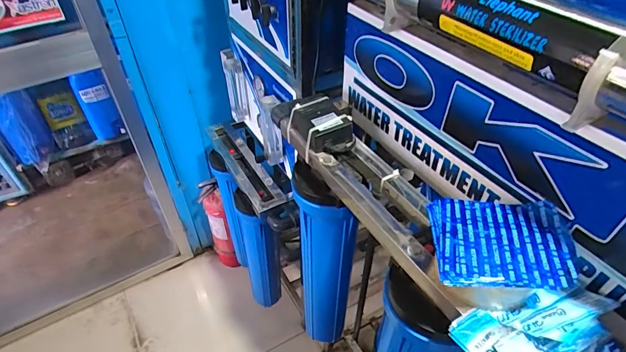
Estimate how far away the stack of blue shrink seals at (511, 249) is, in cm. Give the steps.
Edge pixels: (433, 242), (575, 247)
Physical size ≈ 13.6 cm
Apparent size = √((575 - 433)² + (247 - 242)²) = 142 px
Focal length ≈ 380 px
Distance from the camera = focal length · physical size / apparent size = 380 · 13.6 / 142 = 36.4 cm
